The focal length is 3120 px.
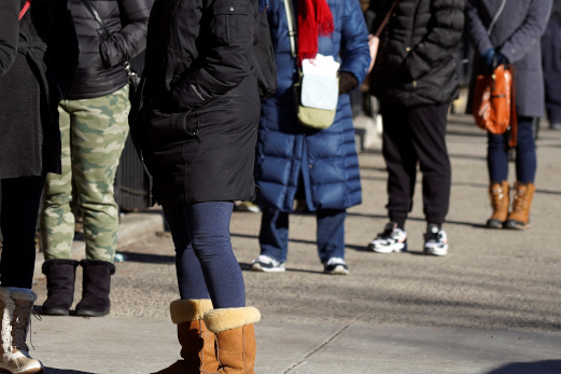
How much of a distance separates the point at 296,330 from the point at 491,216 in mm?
6777

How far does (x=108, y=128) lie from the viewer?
14.6m

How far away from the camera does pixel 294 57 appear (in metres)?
16.5

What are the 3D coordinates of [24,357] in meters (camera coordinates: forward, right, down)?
(12.50, -1.03, 0.68)

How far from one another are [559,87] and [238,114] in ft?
62.7

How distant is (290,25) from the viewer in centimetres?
1649

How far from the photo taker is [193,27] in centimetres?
1147

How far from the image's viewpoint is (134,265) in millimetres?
17822

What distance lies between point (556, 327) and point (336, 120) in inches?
109

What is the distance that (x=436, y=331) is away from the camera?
14.3 meters

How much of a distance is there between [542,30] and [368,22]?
2744mm

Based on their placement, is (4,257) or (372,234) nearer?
(4,257)

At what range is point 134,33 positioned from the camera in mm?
14200

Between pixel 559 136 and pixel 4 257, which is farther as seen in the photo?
pixel 559 136

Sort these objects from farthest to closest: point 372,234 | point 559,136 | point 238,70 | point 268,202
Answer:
1. point 559,136
2. point 372,234
3. point 268,202
4. point 238,70

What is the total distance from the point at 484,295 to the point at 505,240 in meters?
3.51

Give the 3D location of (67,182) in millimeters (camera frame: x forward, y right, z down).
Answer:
(14587, -997, -20)

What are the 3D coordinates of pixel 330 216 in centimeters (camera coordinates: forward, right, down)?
(1708, 27, 16)

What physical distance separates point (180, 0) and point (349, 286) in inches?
212

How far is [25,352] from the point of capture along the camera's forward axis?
41.3ft

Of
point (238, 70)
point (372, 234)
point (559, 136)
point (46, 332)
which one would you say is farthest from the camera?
point (559, 136)

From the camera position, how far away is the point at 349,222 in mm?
20941

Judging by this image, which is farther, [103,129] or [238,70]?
[103,129]
